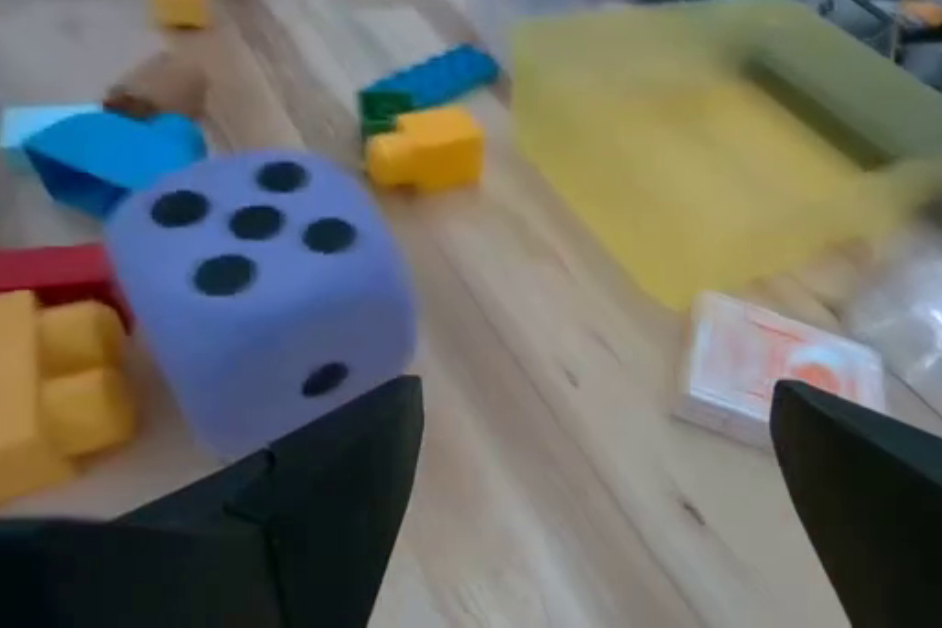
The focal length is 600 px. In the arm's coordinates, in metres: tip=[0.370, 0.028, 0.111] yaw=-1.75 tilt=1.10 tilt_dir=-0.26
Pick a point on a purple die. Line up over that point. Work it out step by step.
Purple die: pixel (263, 272)
Where the gripper would land: (512, 602)
Error right in the image ~ -0.087 m
Error up in the image ~ 0.063 m
Image right, in the arm's axes = (cos(yaw), sin(yaw)) = (cos(-1.75), sin(-1.75)) = (-0.178, -0.984)
Image up, in the arm's axes = (-sin(yaw), cos(yaw)) = (0.984, -0.178)
Move = error right * image right + error up * image up = -0.087 * (-0.178, -0.984) + 0.063 * (0.984, -0.178) = (0.077, 0.074) m
Target = tip + move = (0.370, 0.028) + (0.077, 0.074) = (0.447, 0.102) m
Length of the move = sqrt(0.077**2 + 0.074**2) = 0.107 m
Lined up already (within 0.02 m)? 0.107 >= 0.02, so no
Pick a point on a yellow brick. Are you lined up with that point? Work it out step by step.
Yellow brick: pixel (89, 414)
Where the gripper would land: (512, 602)
Error right in the image ~ -0.145 m
Error up in the image ~ 0.042 m
Image right, in the arm's axes = (cos(yaw), sin(yaw)) = (cos(-1.75), sin(-1.75)) = (-0.178, -0.984)
Image up, in the arm's axes = (-sin(yaw), cos(yaw)) = (0.984, -0.178)
Move = error right * image right + error up * image up = -0.145 * (-0.178, -0.984) + 0.042 * (0.984, -0.178) = (0.067, 0.135) m
Target = tip + move = (0.370, 0.028) + (0.067, 0.135) = (0.437, 0.163) m
Length of the move = sqrt(0.067**2 + 0.135**2) = 0.151 m
Lined up (within 0.02 m)? 0.151 >= 0.02, so no
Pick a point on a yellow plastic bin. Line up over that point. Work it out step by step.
Yellow plastic bin: pixel (737, 142)
Where the gripper would land: (512, 602)
Error right in the image ~ 0.146 m
Error up in the image ~ 0.309 m
Image right, in the arm's axes = (cos(yaw), sin(yaw)) = (cos(-1.75), sin(-1.75)) = (-0.178, -0.984)
Image up, in the arm's axes = (-sin(yaw), cos(yaw)) = (0.984, -0.178)
Move = error right * image right + error up * image up = 0.146 * (-0.178, -0.984) + 0.309 * (0.984, -0.178) = (0.278, -0.199) m
Target = tip + move = (0.370, 0.028) + (0.278, -0.199) = (0.648, -0.171) m
Length of the move = sqrt(0.278**2 + (-0.199)**2) = 0.342 m
Lined up already (within 0.02 m)? 0.342 >= 0.02, so no
